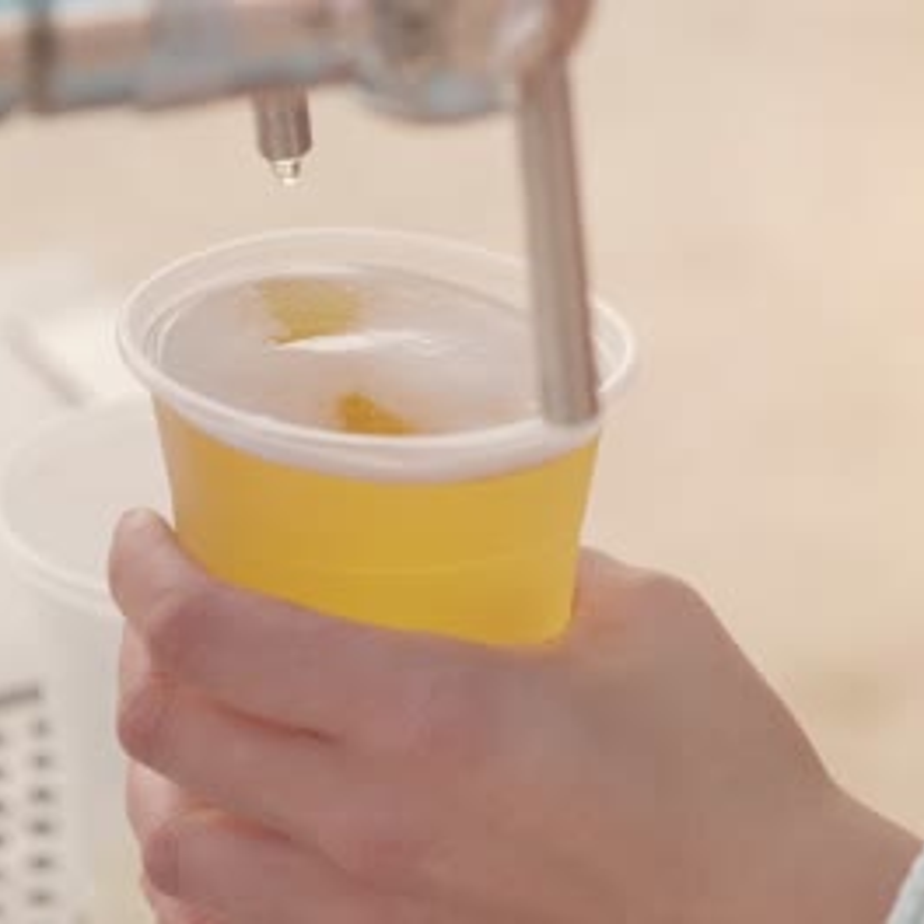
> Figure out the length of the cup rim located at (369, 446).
90 millimeters
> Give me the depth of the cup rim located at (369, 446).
790 millimeters
